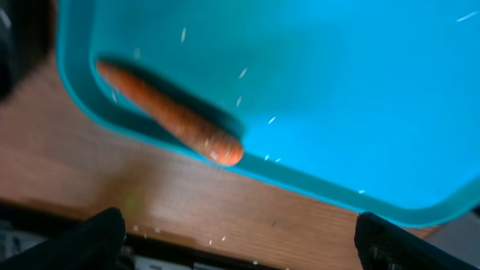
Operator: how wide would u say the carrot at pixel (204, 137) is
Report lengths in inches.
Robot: My estimate is 0.8 inches.
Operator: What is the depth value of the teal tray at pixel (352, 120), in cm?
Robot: 21.4 centimetres from the camera.
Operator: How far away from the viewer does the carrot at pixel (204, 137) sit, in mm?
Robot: Roughly 189 millimetres.
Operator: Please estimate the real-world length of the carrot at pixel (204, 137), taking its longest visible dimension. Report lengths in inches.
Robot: It comes to about 4.9 inches.
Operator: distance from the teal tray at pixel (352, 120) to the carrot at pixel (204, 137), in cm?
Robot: About 13.0 centimetres, straight-line.
